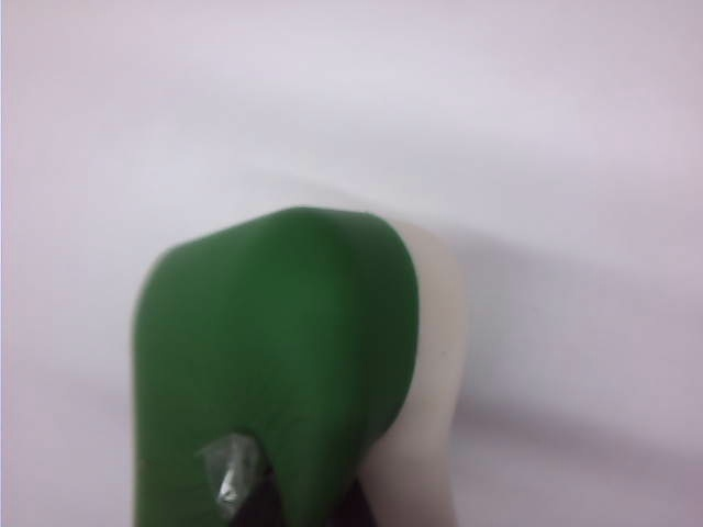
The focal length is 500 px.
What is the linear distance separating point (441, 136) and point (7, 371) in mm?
194

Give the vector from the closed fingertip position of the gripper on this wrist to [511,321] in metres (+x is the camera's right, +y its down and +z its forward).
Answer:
(0.060, -0.017, 0.070)

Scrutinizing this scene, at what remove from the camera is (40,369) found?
200 mm

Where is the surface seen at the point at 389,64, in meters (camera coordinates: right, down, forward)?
(0.011, -0.067, 0.170)

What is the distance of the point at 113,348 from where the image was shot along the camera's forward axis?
19.4 centimetres

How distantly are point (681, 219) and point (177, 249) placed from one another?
17.1 centimetres

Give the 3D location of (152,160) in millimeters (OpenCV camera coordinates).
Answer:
(-78, -38, 189)

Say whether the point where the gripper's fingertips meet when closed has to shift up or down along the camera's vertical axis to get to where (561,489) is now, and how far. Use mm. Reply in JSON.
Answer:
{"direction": "down", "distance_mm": 38}

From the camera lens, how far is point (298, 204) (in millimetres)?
178

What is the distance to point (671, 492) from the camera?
160 mm

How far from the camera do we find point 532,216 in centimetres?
16.3

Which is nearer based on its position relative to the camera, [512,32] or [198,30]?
[512,32]

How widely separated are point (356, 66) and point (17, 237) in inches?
5.93

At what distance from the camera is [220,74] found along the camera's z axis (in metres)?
0.183

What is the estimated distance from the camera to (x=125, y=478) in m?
0.194

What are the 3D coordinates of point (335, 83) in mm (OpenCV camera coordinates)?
(-8, -62, 174)

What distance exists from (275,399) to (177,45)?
0.486ft

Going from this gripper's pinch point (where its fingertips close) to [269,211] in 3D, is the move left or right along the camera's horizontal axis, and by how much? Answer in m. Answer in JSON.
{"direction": "left", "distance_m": 0.023}

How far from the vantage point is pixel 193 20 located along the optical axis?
0.185 meters

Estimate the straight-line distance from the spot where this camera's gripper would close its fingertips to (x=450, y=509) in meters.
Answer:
0.100

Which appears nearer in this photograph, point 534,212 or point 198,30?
point 534,212

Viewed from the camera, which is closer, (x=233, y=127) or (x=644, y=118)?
(x=644, y=118)

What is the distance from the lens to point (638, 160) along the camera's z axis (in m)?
0.156

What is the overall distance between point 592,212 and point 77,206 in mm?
188
